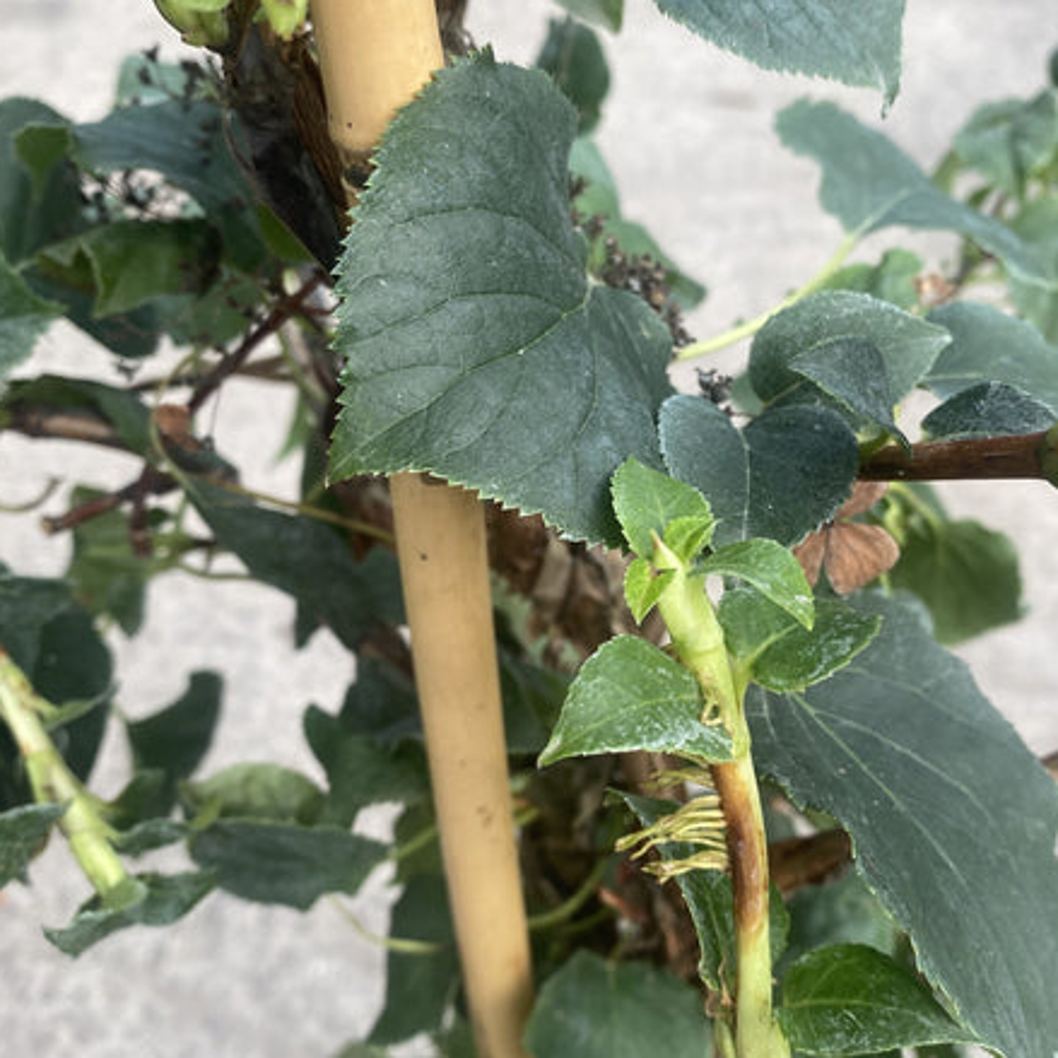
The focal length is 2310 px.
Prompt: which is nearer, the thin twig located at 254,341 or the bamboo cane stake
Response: bamboo cane stake

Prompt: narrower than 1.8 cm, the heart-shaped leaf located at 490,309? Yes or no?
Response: No

